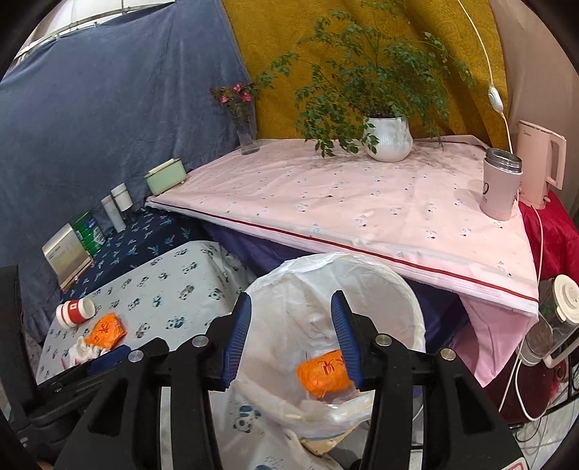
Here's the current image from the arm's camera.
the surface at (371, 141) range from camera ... 22.0 inches
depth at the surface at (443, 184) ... 16.8 inches
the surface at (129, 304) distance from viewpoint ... 14.8 inches
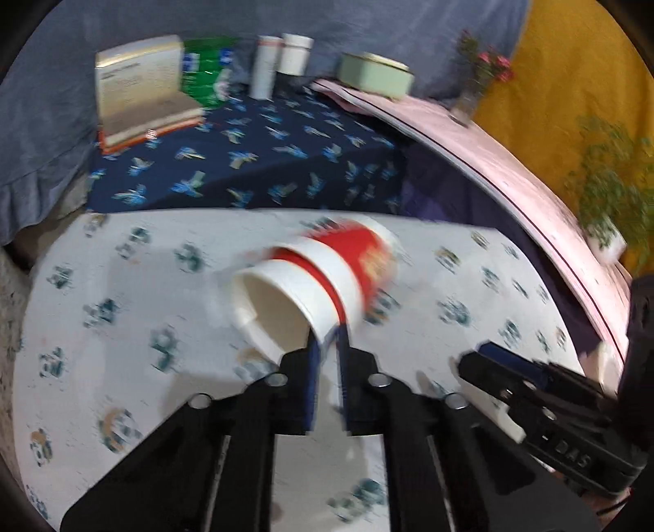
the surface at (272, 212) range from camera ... 9.4 inches
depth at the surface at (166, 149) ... 12.5 inches
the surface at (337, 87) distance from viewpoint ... 23.4 inches
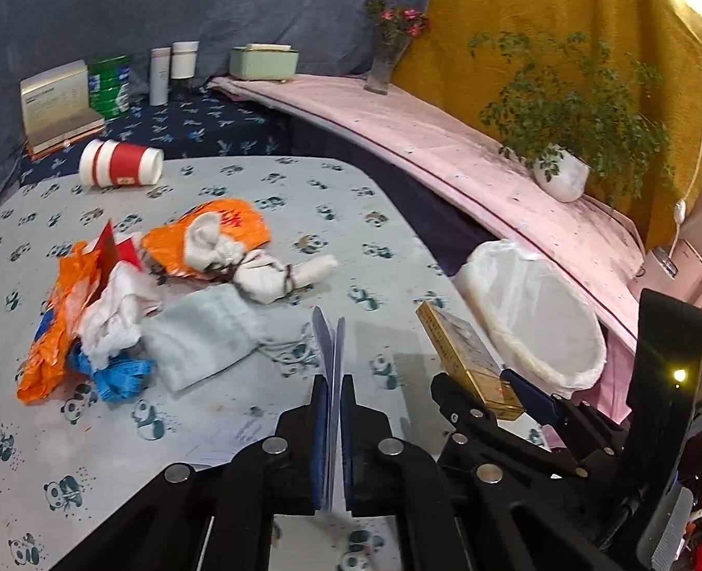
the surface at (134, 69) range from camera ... 24.0 inches
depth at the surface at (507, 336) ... 11.8 inches
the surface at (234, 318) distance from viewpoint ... 9.5 inches
